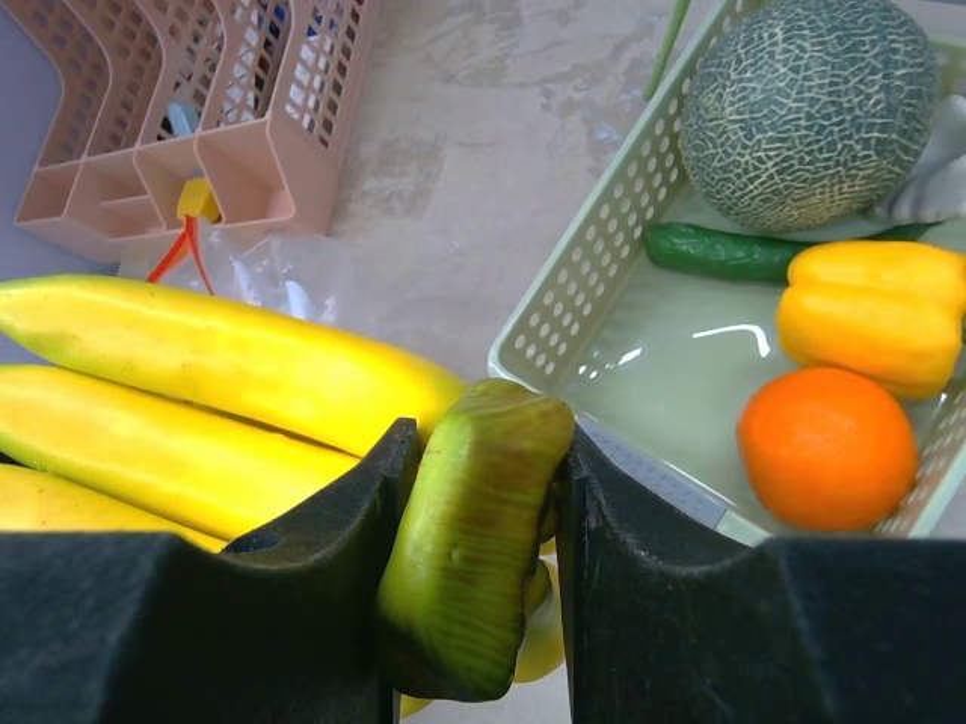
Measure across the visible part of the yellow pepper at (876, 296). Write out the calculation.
True size ≈ 6.3 cm
Opposite edges: (857, 371), (892, 241)
Apparent size = √((892 − 857)² + (371 − 241)²) = 135 px
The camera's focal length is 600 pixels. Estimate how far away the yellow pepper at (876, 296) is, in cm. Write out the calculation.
Depth = focal length × true size ÷ apparent size = 600 × 6.3 ÷ 135 = 28.0 cm
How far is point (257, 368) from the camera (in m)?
0.166
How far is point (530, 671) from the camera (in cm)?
14.1
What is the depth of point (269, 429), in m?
0.172
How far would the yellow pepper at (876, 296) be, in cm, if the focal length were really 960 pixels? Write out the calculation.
Depth = focal length × true size ÷ apparent size = 960 × 6.3 ÷ 135 = 44.8 cm
